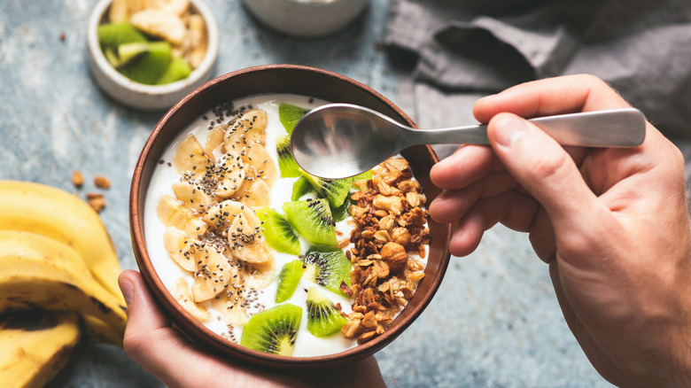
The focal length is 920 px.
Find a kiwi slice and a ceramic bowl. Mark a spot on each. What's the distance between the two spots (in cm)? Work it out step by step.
Kiwi slice: pixel (273, 329), depth: about 40.5 cm
Ceramic bowl: pixel (273, 86), depth: about 44.4 cm
Offset in the image plane: about 11.1 cm
Depth offset = 44.4 - 40.5 = 3.9 cm
Straight-line distance = sqrt(offset in the image plane^2 + depth offset^2) = sqrt(11.1^2 + 3.9^2) = 11.8 cm
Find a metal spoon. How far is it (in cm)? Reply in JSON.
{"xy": [386, 138], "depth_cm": 40.7}
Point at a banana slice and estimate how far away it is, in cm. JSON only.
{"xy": [160, 24], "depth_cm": 54.0}
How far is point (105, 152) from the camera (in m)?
0.544
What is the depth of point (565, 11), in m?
0.560
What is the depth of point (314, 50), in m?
0.579
